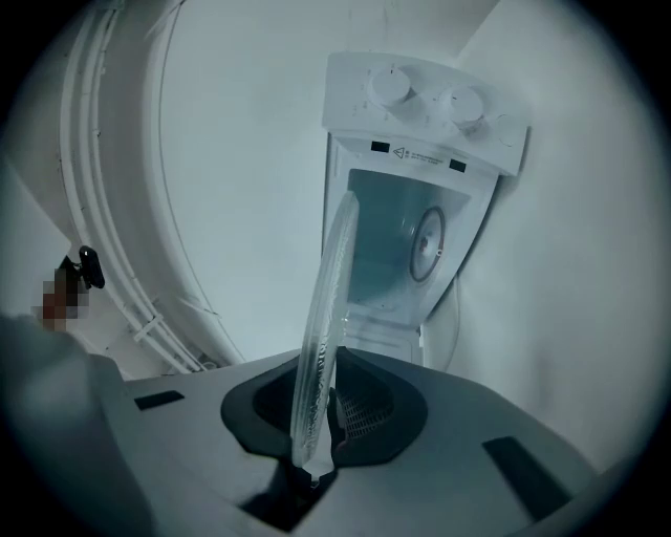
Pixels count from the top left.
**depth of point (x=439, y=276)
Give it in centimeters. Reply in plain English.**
Looking through the camera, point (x=439, y=276) is about 25.7 centimeters away.

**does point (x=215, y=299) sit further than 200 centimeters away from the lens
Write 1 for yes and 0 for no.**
0

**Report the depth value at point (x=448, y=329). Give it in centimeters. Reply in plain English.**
Seen from the camera, point (x=448, y=329) lies at a depth of 24.9 centimeters.

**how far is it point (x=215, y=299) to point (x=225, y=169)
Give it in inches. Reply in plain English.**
The segment joining point (x=215, y=299) and point (x=225, y=169) has a length of 41.2 inches.

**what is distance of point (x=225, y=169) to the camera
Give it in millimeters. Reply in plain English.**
The estimated depth of point (x=225, y=169) from the camera is 554 millimeters.

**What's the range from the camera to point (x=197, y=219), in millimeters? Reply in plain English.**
Point (x=197, y=219) appears at a camera distance of 736 millimeters.

